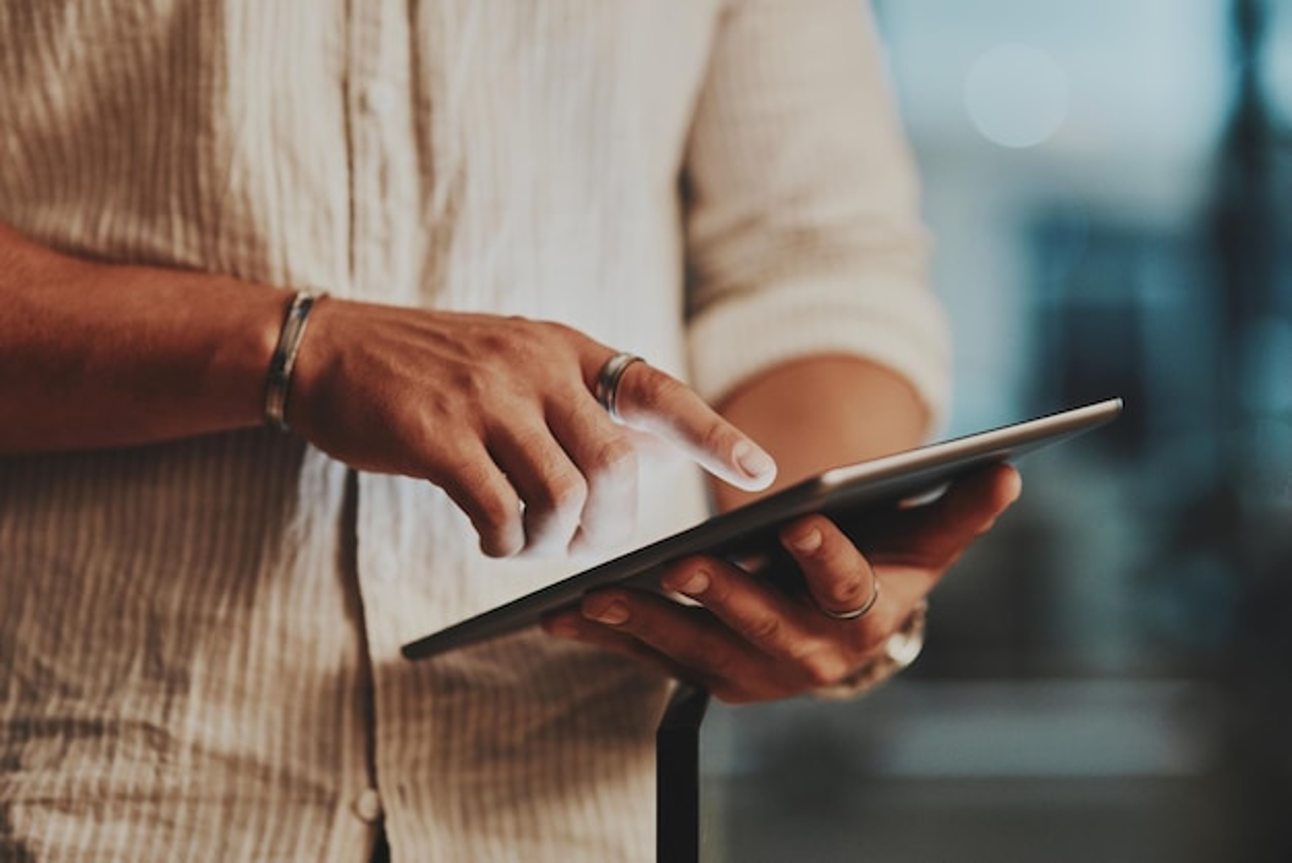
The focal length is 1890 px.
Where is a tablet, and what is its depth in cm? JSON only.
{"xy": [781, 510], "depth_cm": 63.5}
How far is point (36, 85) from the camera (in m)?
0.850
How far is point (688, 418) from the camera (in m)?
0.709
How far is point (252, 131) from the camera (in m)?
0.833
